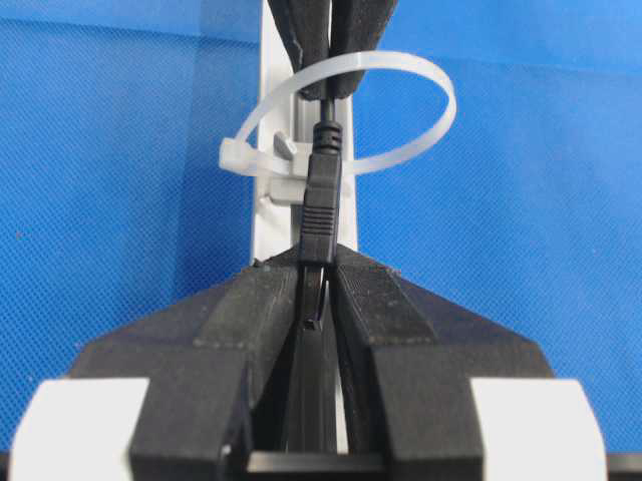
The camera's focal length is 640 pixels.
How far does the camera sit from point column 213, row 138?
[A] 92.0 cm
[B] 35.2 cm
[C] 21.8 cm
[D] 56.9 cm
[C] 21.8 cm

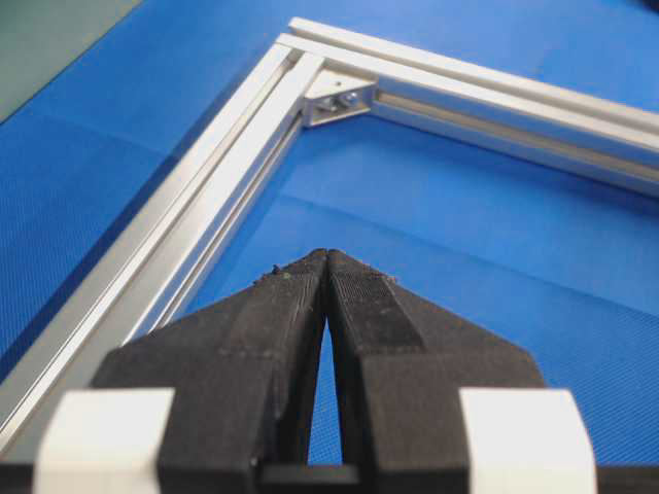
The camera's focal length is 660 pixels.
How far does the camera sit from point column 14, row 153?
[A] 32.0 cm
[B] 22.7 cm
[A] 32.0 cm

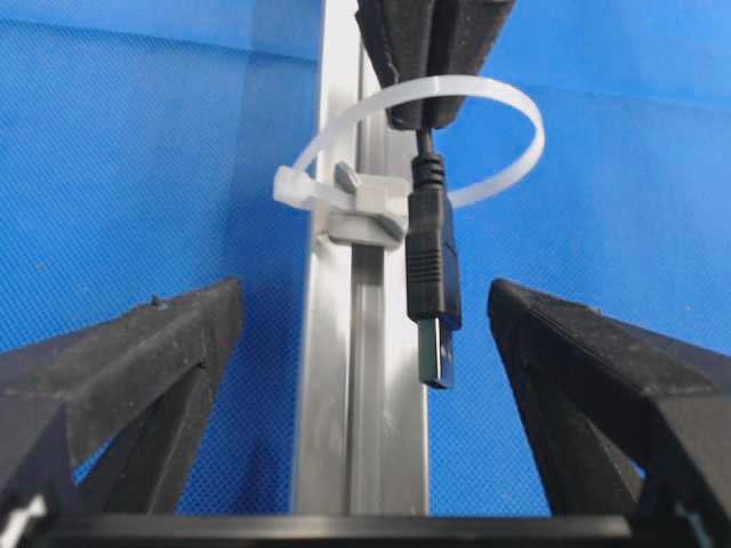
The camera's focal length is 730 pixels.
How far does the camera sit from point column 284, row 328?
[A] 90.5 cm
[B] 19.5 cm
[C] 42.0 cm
[B] 19.5 cm

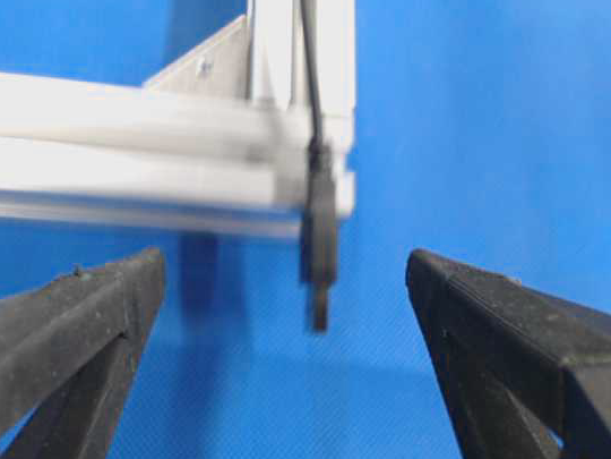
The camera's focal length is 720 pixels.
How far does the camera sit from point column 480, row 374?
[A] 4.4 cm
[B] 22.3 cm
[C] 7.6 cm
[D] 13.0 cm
[D] 13.0 cm

